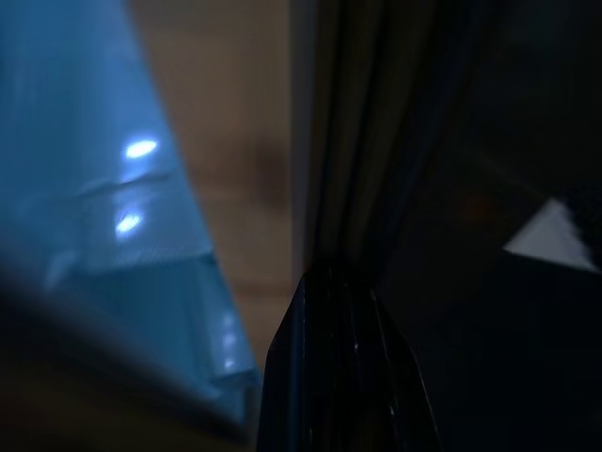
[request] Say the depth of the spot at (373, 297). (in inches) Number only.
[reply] 3.2
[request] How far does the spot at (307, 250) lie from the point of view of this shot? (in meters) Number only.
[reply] 0.097
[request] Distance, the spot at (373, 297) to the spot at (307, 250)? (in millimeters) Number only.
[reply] 23
